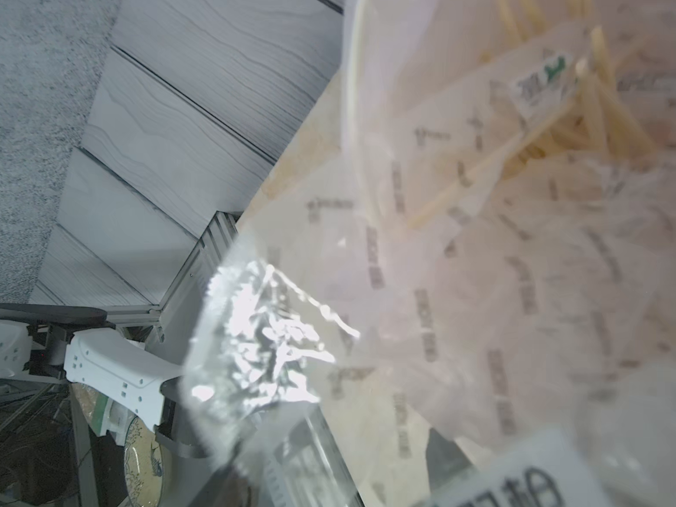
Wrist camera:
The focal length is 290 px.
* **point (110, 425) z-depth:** 59.9 centimeters
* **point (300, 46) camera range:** 40.5 centimeters
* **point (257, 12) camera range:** 35.7 centimeters
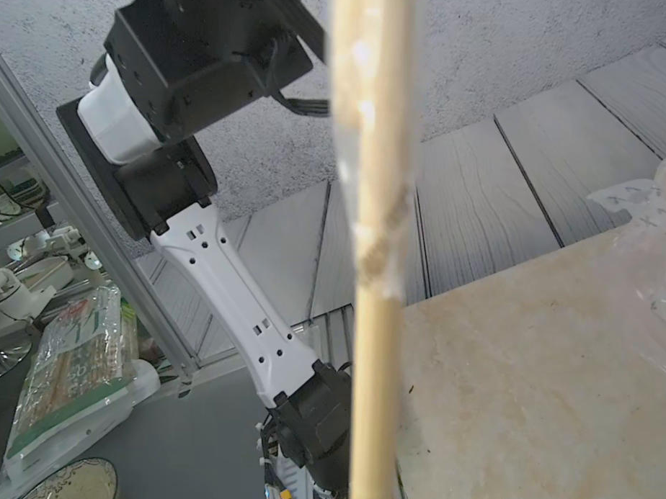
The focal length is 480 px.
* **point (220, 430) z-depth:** 66.3 centimeters
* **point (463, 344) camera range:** 63.2 centimeters
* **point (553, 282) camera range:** 65.9 centimeters
